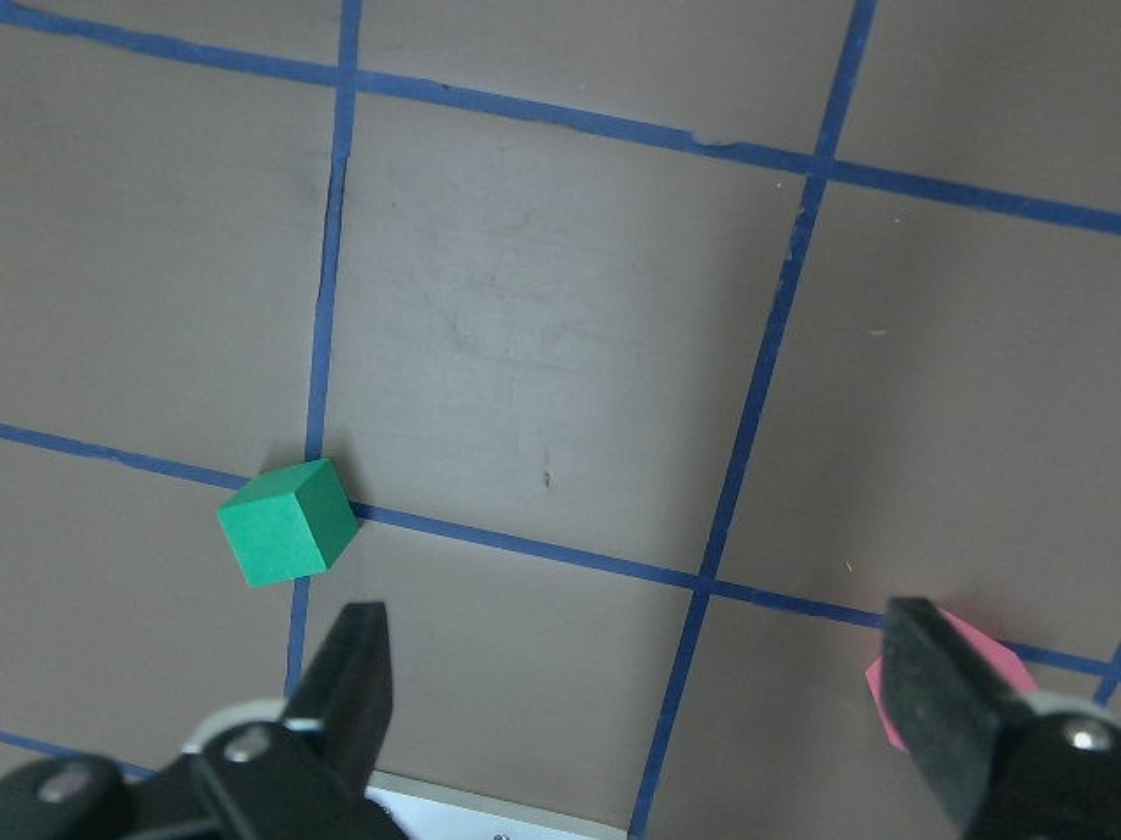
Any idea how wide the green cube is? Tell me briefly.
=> 68 millimeters
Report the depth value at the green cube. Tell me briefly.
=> Close to 439 millimeters.
